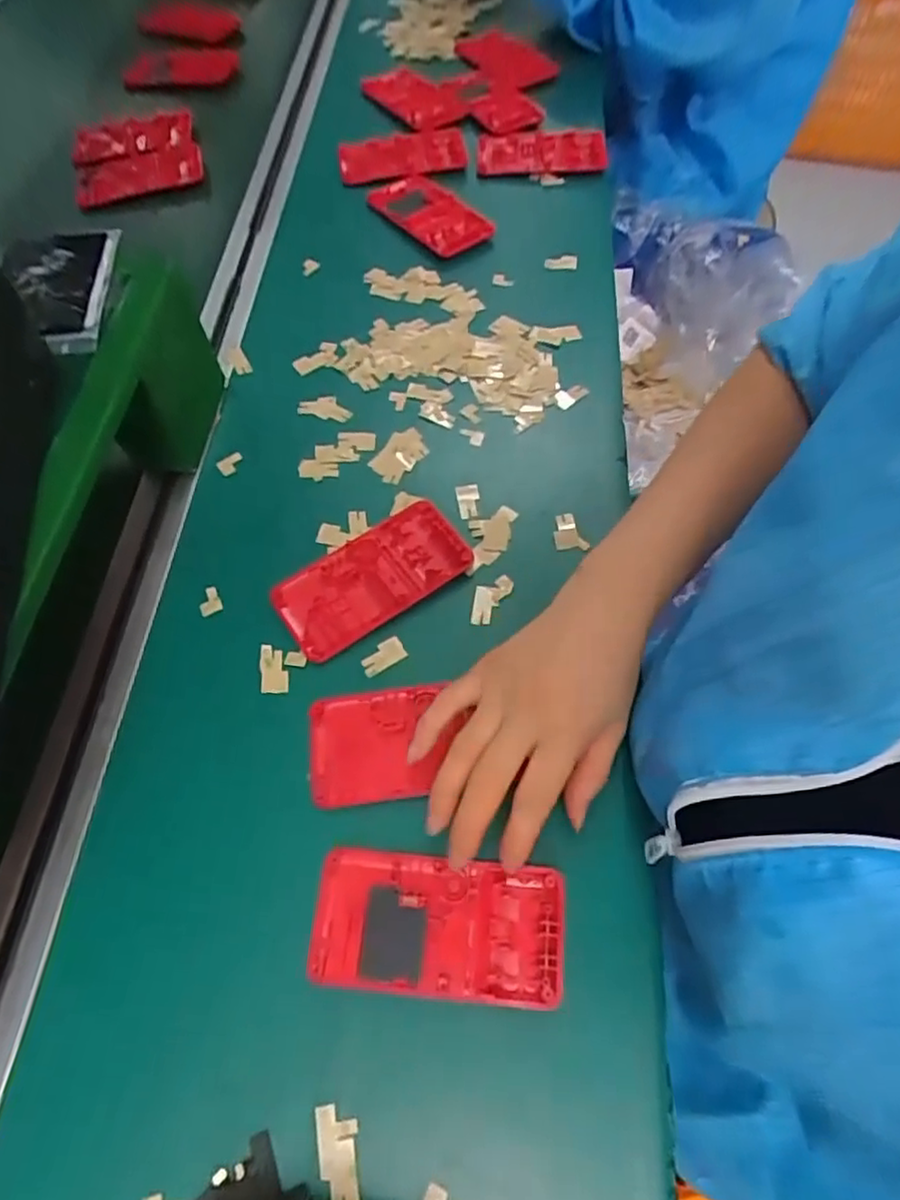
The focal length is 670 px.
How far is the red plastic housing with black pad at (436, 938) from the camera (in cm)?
33.1
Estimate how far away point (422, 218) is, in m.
0.616
